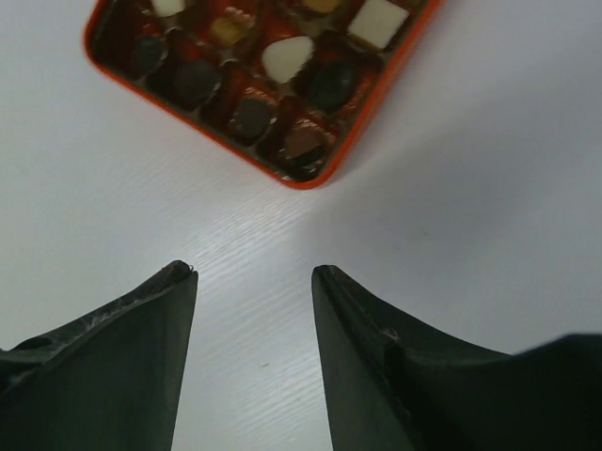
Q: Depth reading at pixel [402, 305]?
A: 29.3 cm
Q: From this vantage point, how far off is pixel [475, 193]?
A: 28.2 cm
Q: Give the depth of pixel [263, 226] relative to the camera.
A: 30.0 cm
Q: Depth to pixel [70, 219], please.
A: 31.8 cm
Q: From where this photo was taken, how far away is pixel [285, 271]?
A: 30.0 cm
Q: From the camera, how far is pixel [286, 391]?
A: 30.7 cm
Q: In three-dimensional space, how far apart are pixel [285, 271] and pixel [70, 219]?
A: 18.5 cm
